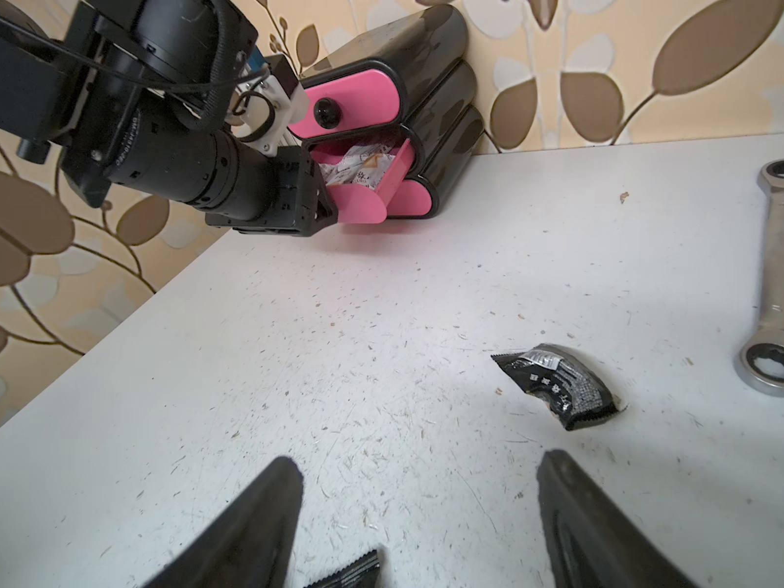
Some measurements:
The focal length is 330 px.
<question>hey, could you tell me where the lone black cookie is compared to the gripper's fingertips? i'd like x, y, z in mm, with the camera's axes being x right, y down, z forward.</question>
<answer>(97, 11, 126)</answer>
